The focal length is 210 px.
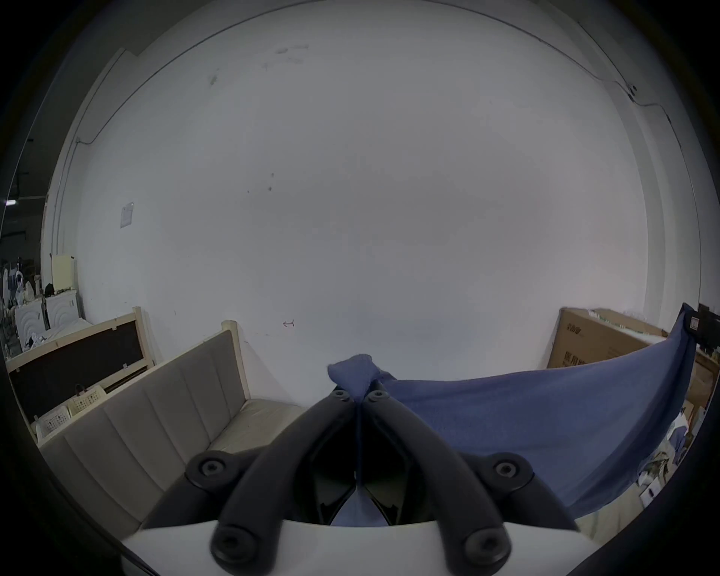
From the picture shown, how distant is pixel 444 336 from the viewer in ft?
2.562

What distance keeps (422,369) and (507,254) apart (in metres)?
0.580

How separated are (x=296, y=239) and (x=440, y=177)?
1.940 feet

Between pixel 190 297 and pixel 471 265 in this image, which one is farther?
pixel 190 297

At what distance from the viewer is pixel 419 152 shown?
26.78 inches

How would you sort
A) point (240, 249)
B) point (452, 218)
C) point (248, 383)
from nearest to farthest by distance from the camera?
point (452, 218) → point (240, 249) → point (248, 383)

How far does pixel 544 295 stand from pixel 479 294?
0.360 m

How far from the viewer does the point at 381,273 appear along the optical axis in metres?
0.762

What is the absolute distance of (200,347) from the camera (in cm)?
61.8

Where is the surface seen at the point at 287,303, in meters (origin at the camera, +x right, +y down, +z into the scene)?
(-0.290, 0.060, 0.807)

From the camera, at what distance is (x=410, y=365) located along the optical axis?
31.85 inches

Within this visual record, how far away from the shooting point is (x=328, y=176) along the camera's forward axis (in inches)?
28.31

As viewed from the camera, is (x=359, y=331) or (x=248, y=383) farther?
(x=248, y=383)

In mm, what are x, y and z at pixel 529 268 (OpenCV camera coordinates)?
(712, -84, 710)

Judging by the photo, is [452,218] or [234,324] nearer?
[452,218]

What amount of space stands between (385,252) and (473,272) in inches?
13.61

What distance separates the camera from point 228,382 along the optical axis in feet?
2.417

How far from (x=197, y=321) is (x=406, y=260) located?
1.023 m

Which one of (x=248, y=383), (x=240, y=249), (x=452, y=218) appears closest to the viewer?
(x=452, y=218)

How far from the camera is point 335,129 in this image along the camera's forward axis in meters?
0.685

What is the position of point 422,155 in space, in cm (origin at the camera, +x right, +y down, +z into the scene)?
(23.6, -50.6, 68.1)

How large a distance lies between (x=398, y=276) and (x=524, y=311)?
58.8 centimetres

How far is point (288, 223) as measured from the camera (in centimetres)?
75.7
